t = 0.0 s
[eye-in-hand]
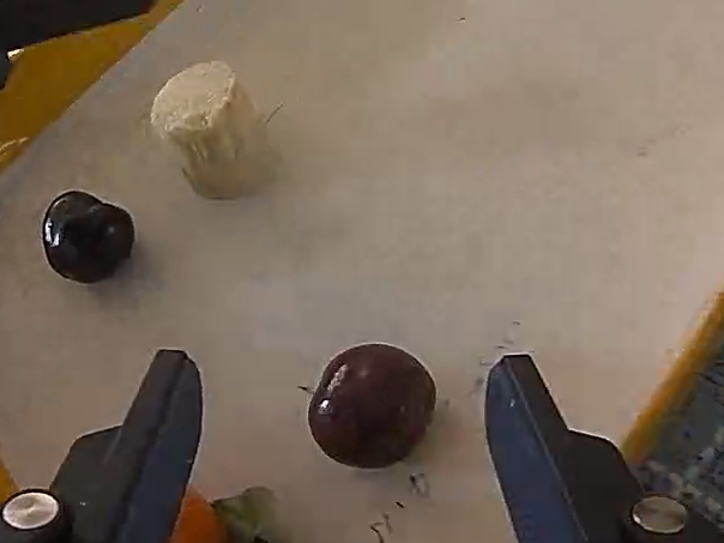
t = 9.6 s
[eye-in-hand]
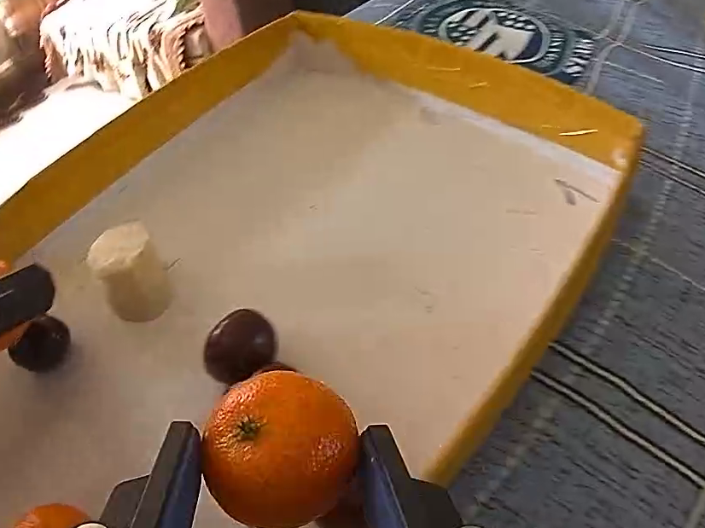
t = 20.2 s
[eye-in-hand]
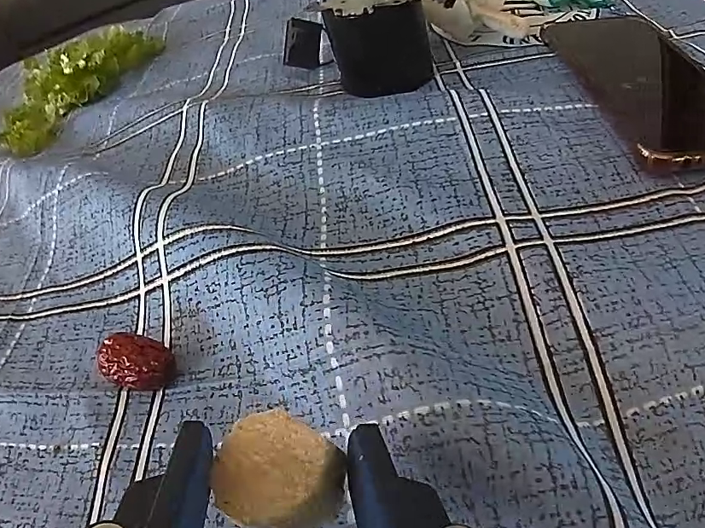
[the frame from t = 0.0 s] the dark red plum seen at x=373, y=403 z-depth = 0.15 meters
